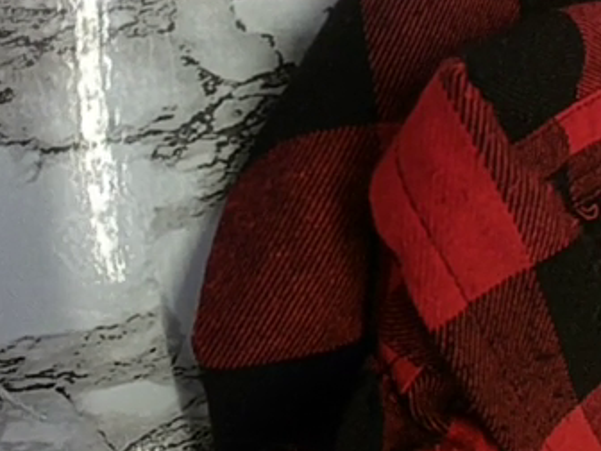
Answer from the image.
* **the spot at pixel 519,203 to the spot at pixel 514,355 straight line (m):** 0.03
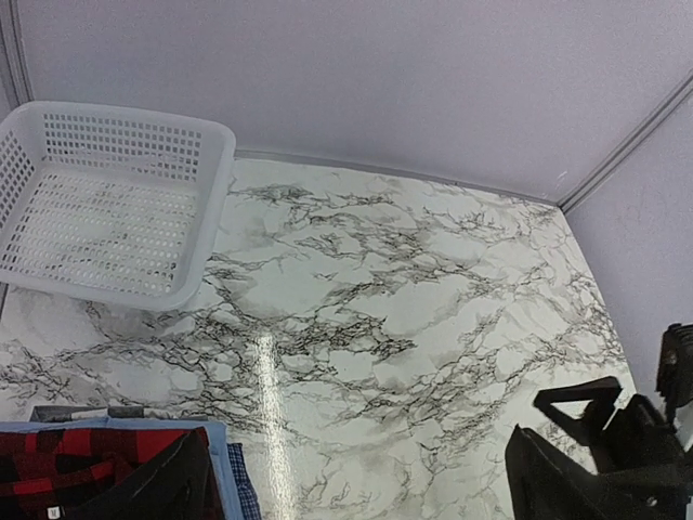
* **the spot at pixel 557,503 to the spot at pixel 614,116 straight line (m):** 0.85
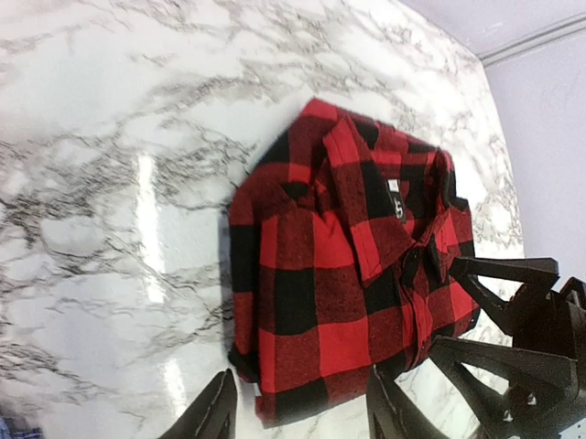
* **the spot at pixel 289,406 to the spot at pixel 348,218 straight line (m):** 0.12
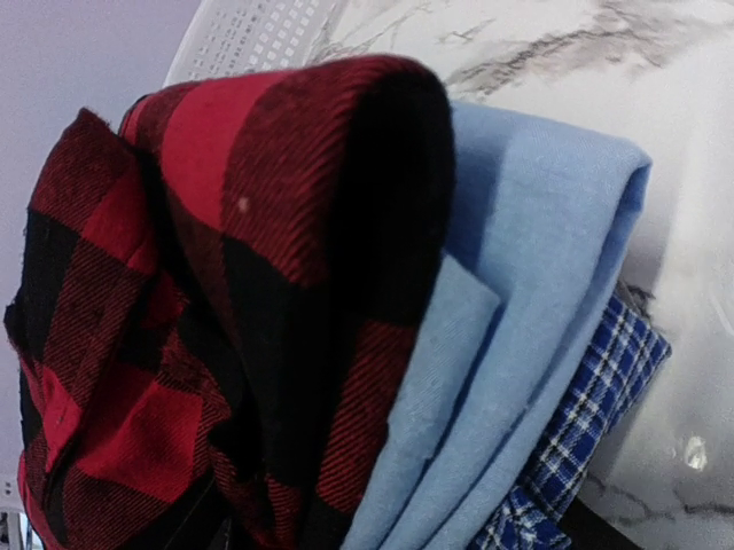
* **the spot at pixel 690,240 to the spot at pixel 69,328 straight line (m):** 0.15
